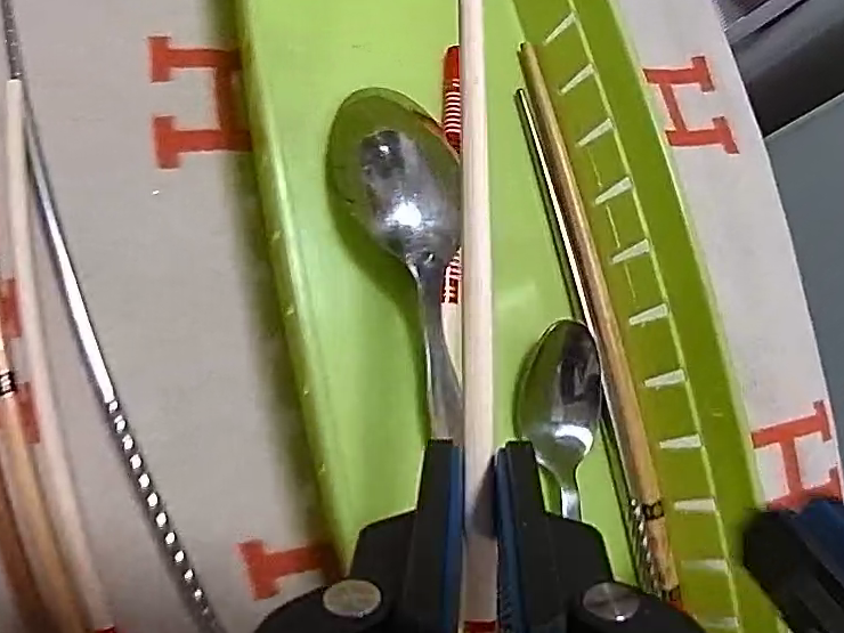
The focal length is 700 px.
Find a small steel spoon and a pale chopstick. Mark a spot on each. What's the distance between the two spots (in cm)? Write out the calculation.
Small steel spoon: at (560, 382), depth: about 20.1 cm
Pale chopstick: at (54, 454), depth: about 15.1 cm
Difference in the image plane: about 13.2 cm
Depth difference = 20.1 - 15.1 = 5.0 cm
Distance = sqrt(difference in the image plane^2 + depth difference^2) = sqrt(13.2^2 + 5.0^2) = 14.1 cm
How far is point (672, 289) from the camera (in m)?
0.204
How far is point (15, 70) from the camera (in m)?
0.172
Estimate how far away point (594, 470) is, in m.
0.214
